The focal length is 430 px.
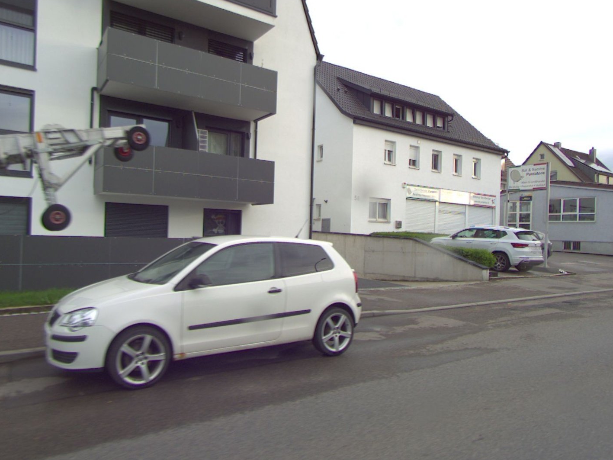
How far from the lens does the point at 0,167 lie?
3809 millimetres

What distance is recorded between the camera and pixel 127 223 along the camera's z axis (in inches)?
494

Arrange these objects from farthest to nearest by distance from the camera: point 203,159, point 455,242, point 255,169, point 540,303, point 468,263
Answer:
point 455,242, point 468,263, point 255,169, point 203,159, point 540,303

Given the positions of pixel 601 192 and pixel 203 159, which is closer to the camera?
pixel 203 159

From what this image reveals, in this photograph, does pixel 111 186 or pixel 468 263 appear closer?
pixel 111 186

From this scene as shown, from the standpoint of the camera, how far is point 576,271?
16620mm

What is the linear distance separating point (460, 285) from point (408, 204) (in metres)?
15.3

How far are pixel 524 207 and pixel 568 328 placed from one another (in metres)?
31.3

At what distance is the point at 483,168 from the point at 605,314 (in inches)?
951

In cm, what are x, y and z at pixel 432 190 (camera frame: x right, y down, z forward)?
(795, -245, 2790)

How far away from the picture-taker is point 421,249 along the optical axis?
15.9 metres

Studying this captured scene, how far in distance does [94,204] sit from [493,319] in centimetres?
1055

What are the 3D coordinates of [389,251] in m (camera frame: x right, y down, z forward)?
(3.20, 0.80, 17.09)

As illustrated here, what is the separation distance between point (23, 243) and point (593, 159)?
70.4m

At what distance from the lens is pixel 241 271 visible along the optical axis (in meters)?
4.93

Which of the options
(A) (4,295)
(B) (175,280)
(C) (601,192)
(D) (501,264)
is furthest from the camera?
(C) (601,192)

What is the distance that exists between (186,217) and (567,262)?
17.2m

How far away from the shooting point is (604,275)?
1621cm

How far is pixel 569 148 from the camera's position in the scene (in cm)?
5935

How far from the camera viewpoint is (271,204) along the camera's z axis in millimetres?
15492

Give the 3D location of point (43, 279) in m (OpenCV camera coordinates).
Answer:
(-5.26, 0.95, 8.11)

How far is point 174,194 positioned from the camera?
11.8 m

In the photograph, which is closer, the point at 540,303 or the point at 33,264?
the point at 33,264
